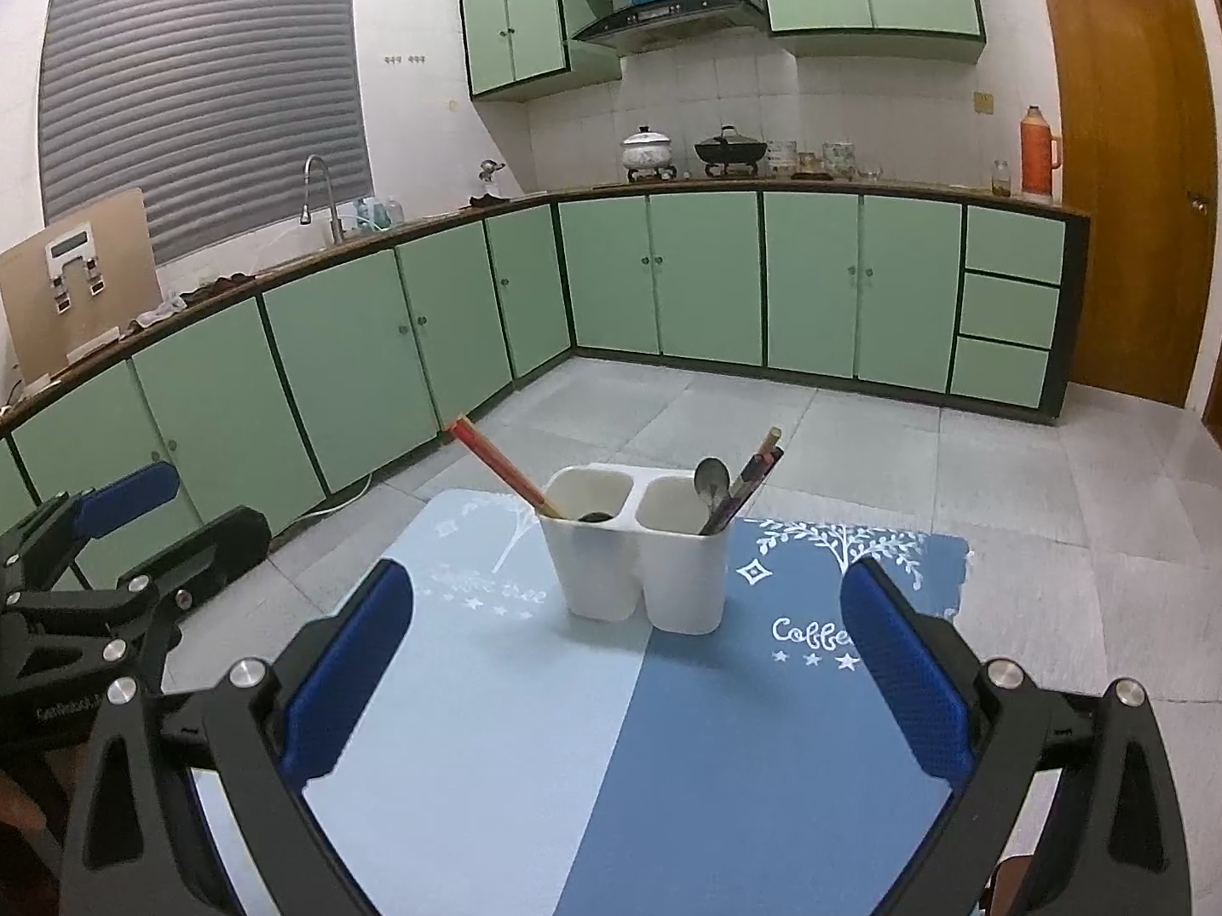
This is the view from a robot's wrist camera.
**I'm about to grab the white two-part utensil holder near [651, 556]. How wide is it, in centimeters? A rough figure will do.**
14 centimeters

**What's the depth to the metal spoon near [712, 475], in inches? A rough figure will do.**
16 inches

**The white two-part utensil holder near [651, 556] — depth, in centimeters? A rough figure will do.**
38 centimeters

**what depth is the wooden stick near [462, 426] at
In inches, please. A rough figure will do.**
14 inches

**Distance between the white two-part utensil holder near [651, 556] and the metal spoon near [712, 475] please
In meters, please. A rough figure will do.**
0.08 meters

